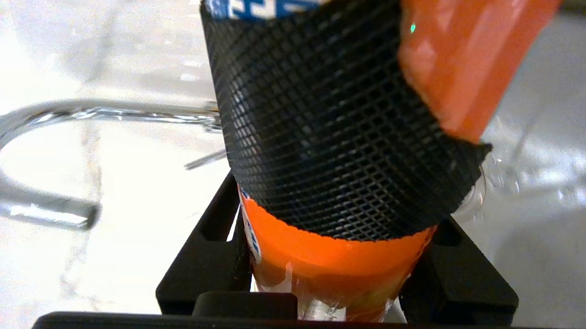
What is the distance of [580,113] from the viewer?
1.027 feet

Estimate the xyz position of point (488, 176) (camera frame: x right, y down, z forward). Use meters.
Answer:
(0.261, 0.010, 0.395)

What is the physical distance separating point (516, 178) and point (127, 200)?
1.889 feet

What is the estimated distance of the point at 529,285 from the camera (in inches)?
13.93

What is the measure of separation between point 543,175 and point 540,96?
0.306ft

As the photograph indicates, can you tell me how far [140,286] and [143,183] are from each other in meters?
0.257

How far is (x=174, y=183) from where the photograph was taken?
50.6cm

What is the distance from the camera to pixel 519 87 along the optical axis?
361mm

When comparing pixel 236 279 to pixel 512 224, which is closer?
pixel 236 279

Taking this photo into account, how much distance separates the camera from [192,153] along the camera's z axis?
489 millimetres

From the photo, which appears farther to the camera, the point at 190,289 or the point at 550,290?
the point at 550,290

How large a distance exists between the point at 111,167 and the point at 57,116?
0.518ft

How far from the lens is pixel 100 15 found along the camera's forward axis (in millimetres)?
364

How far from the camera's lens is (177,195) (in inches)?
20.49

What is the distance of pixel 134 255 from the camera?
1.845ft

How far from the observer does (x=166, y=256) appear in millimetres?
583

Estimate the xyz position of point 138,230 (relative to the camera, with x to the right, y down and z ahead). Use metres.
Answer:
(-0.279, 0.113, 0.536)

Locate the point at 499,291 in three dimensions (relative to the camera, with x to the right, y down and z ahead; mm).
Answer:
(52, 31, 75)

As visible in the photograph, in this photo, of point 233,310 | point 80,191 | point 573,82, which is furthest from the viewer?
point 80,191

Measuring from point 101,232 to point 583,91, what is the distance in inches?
27.61

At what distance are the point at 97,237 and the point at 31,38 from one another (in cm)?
32.4

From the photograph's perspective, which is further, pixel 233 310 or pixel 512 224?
pixel 512 224

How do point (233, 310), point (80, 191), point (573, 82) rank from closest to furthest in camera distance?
point (233, 310), point (573, 82), point (80, 191)
